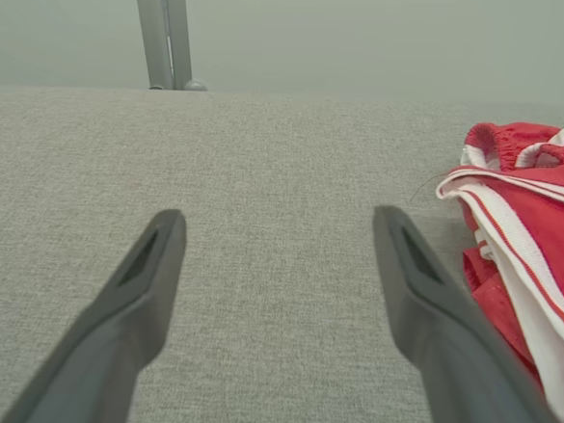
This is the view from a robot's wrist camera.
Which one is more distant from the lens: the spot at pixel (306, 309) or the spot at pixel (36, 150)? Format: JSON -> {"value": "spot at pixel (36, 150)"}
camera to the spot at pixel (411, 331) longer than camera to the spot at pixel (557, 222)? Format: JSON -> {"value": false}
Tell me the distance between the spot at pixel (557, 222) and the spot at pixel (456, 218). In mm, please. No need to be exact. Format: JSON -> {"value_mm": 76}
